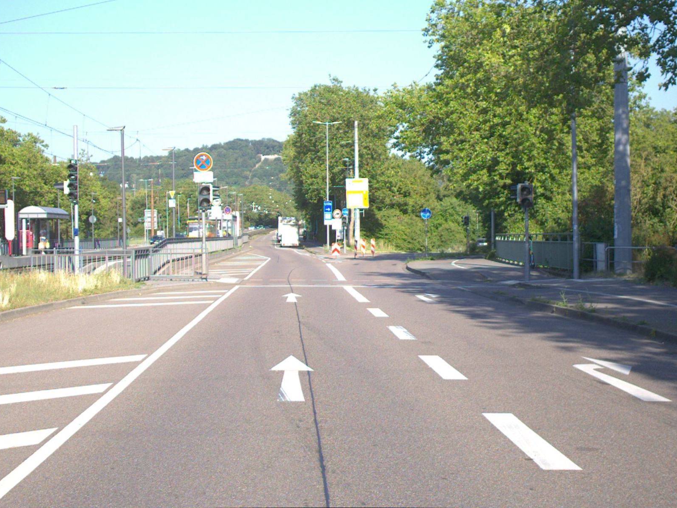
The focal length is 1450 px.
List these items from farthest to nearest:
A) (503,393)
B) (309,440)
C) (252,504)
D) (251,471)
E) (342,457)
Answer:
(503,393), (309,440), (342,457), (251,471), (252,504)

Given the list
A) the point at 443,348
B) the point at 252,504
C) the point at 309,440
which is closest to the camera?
the point at 252,504

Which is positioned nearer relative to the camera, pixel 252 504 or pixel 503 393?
pixel 252 504

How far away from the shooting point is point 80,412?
12.0 meters

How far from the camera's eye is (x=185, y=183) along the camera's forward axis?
60186 mm

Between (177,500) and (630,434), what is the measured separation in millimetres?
4242

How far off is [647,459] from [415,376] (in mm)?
5569

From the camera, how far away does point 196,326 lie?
2267 cm

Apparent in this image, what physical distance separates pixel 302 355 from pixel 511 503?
9.59 m

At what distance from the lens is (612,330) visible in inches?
887

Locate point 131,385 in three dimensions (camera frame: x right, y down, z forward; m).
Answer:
(-2.03, 1.28, 14.18)

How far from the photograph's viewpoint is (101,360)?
1685 cm

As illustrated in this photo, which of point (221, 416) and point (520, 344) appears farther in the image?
point (520, 344)

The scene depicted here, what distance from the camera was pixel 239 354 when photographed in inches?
704

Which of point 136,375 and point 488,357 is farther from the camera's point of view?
point 488,357

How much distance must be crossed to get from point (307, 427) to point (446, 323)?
1284 cm

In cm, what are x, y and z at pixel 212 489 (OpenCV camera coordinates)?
(-75, 139, 862)

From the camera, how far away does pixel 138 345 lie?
19.1m

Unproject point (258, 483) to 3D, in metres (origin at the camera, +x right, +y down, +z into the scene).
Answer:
(-0.48, 1.37, 8.71)

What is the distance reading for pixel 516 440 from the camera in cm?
1066

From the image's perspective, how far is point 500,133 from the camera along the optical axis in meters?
76.4

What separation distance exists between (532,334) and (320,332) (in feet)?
10.5

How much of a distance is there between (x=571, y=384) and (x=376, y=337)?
649cm
